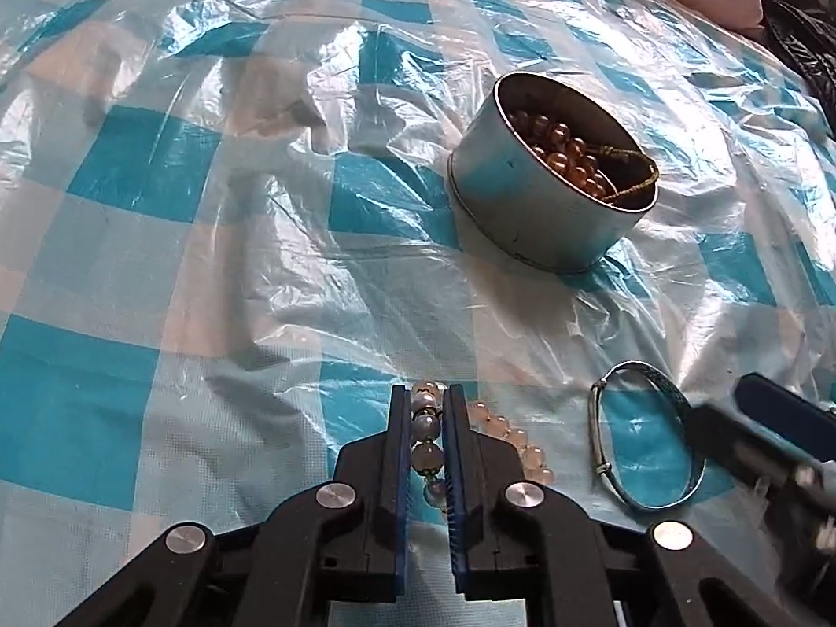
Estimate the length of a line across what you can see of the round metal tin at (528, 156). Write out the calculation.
Real size ~ 8.7 cm
Edges: (478, 110), (618, 239)
Size in the image = sqrt((618 - 478)**2 + (239 - 110)**2) = 190 px
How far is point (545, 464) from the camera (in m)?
0.153
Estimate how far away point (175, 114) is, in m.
0.194
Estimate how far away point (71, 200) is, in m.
0.151
